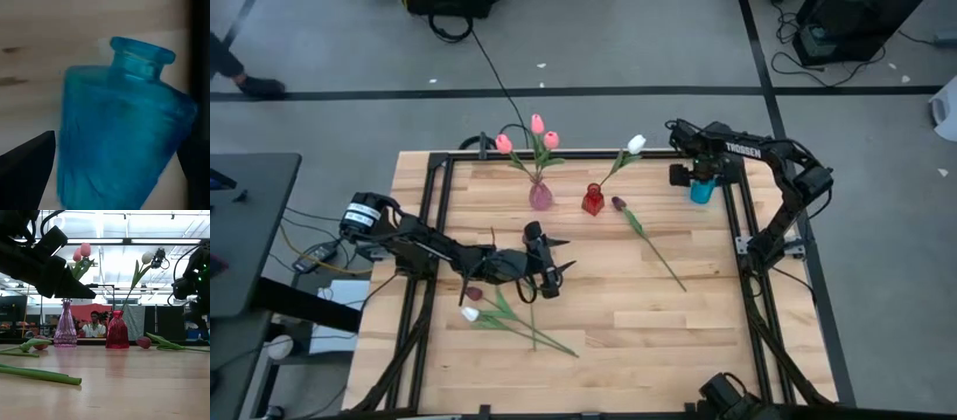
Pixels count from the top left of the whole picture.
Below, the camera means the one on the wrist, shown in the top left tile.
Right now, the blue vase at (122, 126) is 1.3 centimetres from the gripper tips.
